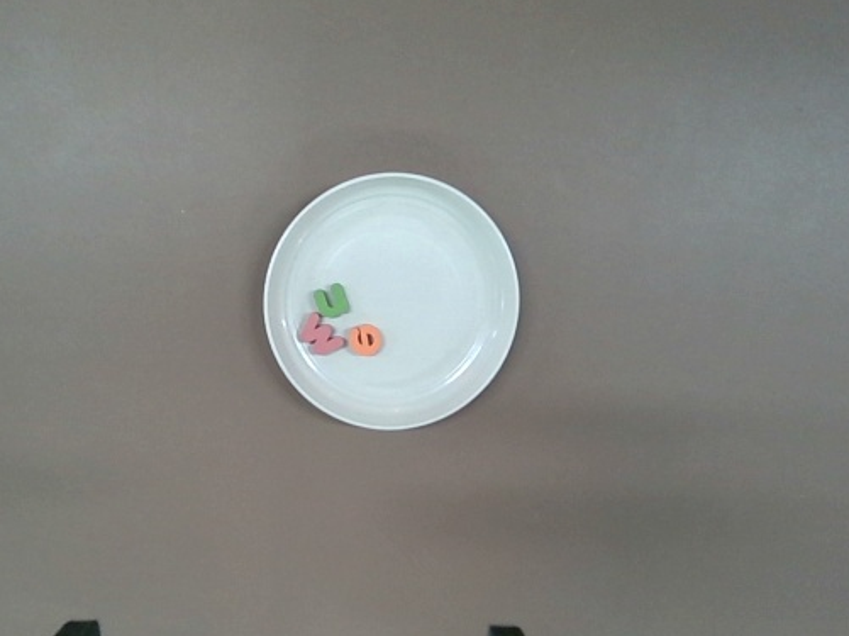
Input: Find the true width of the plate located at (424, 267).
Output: ~198 millimetres
